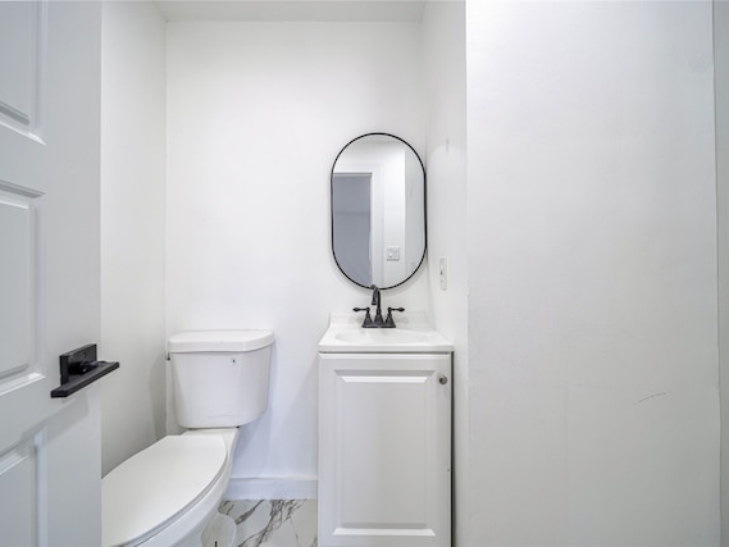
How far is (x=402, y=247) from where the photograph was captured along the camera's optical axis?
1.52 meters

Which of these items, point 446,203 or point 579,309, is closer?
point 579,309

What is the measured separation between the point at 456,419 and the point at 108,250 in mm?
1395

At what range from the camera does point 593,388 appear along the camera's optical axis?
0.95m

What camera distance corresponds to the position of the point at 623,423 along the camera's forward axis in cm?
95

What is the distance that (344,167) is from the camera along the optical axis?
4.98ft

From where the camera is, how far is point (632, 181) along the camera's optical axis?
0.95m

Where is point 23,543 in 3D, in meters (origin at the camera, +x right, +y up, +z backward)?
(-0.55, -0.43, -0.49)

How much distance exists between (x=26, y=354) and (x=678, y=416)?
158cm

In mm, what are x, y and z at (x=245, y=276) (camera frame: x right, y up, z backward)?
(-588, -12, -1521)

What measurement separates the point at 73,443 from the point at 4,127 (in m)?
0.57

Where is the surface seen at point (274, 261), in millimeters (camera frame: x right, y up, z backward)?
(-443, 57, -1527)

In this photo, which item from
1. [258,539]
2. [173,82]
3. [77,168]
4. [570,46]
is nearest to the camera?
[77,168]

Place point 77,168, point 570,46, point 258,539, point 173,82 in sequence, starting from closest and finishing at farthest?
point 77,168, point 570,46, point 258,539, point 173,82

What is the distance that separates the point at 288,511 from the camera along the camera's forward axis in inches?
54.8

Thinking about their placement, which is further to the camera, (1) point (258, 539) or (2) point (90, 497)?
(1) point (258, 539)

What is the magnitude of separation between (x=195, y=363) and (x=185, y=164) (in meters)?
0.94

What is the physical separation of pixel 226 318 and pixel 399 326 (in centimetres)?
85

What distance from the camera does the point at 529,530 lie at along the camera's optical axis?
929mm

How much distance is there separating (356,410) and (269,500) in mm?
813

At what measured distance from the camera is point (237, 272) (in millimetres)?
1521

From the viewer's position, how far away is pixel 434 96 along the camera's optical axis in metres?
1.33

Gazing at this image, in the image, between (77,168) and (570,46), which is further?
(570,46)
